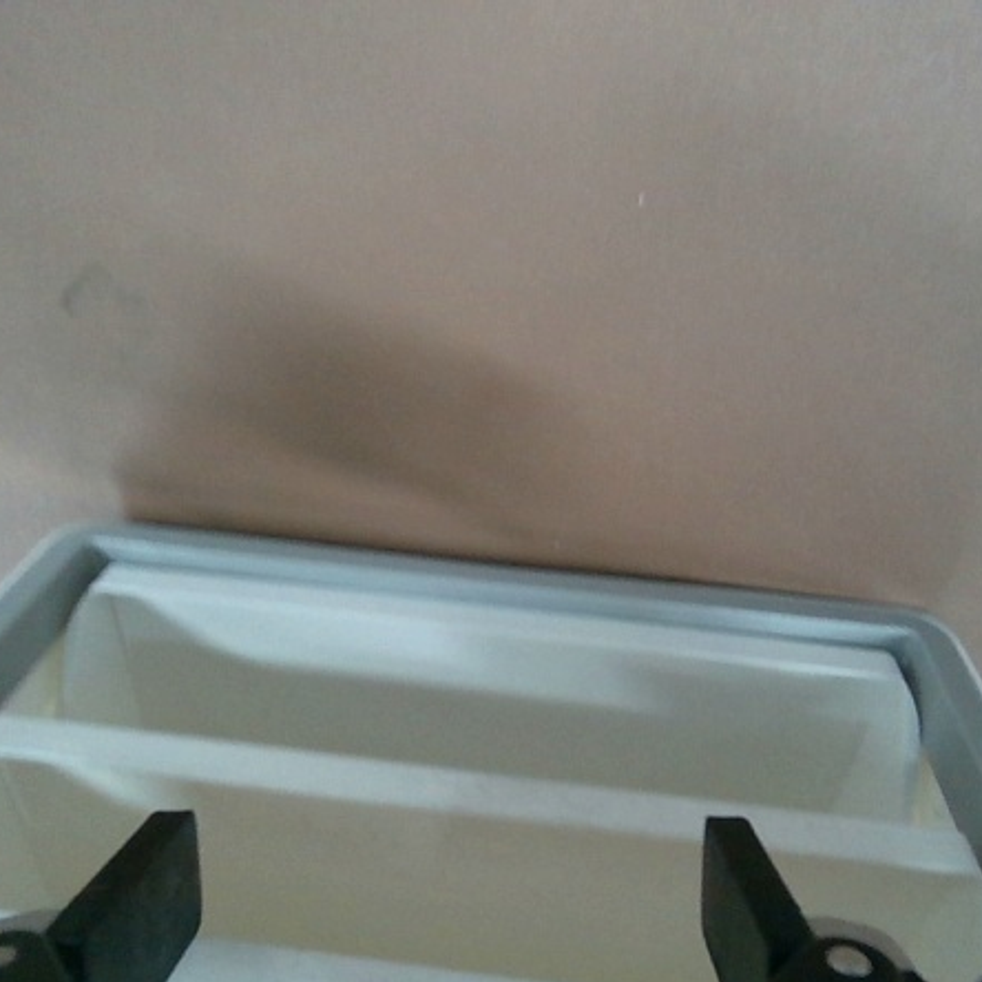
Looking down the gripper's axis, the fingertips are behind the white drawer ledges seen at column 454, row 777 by 2 in.
